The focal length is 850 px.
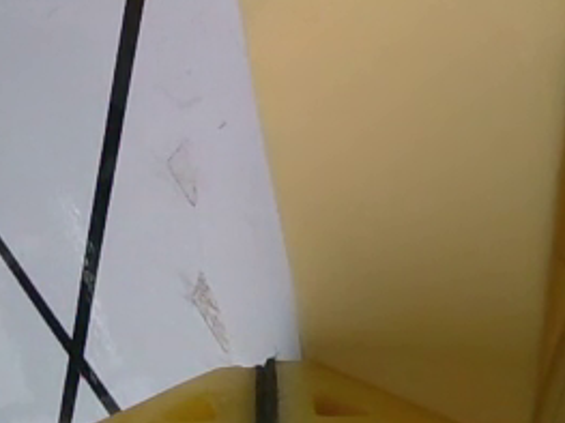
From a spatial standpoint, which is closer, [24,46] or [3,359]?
[24,46]

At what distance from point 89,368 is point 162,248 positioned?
0.122 feet

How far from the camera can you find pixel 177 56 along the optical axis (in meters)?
0.102

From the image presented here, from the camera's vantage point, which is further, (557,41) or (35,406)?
(35,406)

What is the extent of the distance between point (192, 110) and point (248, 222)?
0.015 m

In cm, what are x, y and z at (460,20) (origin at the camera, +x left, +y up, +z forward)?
(-1.4, 1.5, 6.4)

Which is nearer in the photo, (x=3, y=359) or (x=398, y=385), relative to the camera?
(x=398, y=385)

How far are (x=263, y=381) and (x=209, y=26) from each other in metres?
0.039

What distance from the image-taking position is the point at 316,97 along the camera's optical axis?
0.078m

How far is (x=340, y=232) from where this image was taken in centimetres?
8.2

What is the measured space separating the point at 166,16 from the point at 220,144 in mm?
17

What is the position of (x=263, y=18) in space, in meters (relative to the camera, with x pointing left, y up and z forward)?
(0.002, 0.019, 0.080)

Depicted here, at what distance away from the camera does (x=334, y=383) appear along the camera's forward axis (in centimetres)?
8.7

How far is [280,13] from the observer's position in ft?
0.257

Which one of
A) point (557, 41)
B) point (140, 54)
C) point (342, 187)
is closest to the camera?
point (557, 41)

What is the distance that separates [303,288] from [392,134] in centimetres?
2.3

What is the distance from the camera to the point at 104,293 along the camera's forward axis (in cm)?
13.2

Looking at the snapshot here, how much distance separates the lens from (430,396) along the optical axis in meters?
0.082

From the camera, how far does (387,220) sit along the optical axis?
0.077 metres

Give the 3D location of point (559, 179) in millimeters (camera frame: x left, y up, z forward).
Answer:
(-20, 2, 63)

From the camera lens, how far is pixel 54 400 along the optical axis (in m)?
0.156

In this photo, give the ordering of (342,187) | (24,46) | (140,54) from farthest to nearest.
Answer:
(24,46) > (140,54) > (342,187)
